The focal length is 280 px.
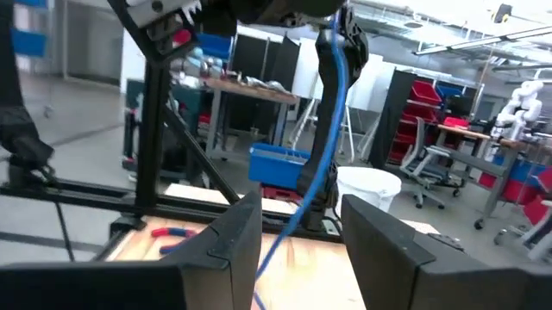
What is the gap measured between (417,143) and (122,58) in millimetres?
5203

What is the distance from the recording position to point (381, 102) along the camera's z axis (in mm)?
4862

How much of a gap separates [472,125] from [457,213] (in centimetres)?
117.9

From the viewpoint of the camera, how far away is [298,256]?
1.785ft

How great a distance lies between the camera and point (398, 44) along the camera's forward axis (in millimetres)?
4923

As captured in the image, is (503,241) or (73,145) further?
(73,145)

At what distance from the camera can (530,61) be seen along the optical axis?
4376 millimetres

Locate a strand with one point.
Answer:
(331, 143)

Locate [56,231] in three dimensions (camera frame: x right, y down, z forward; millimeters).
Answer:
(-1260, 427, 1575)

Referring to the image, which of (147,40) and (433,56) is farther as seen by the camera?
(433,56)

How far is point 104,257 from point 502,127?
3.508 m

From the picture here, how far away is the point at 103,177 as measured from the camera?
232.1cm

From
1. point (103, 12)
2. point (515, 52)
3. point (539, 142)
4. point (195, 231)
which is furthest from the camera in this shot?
point (103, 12)

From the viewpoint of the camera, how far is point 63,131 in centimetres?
316.7

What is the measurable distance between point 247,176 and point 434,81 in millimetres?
3505

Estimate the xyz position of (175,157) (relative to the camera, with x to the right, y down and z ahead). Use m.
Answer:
(-0.932, 0.007, 2.549)

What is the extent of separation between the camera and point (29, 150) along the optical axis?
52.7 centimetres

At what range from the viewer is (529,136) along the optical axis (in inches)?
105.78
